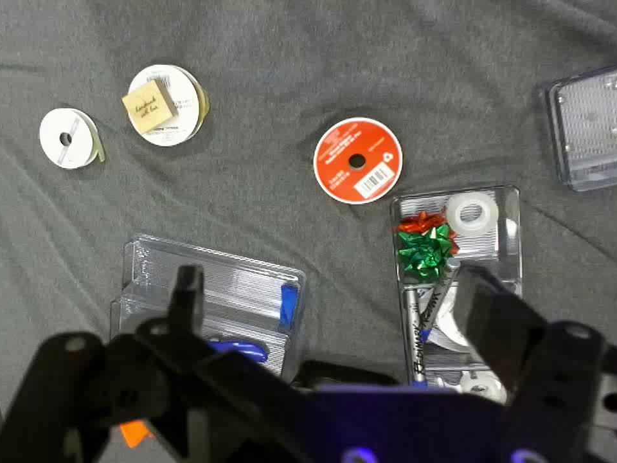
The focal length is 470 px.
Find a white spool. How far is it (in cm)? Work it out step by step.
Location: (473, 227)
Edge pixels: (471, 191), (471, 236)
Size in the image = 236 - 191 = 45 px
Actual size ≈ 5.2 cm
Depth = focal length · actual size / size in the image = 470 · 5.2 / 45 = 54.3 cm
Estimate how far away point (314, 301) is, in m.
0.652
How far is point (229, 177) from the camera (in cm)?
62.9
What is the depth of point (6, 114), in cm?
69.1
